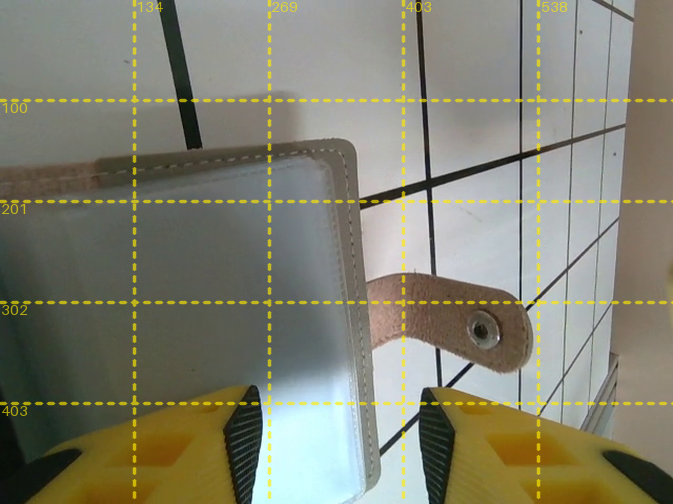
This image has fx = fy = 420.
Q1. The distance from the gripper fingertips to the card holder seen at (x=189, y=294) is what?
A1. I estimate 4.1 centimetres.

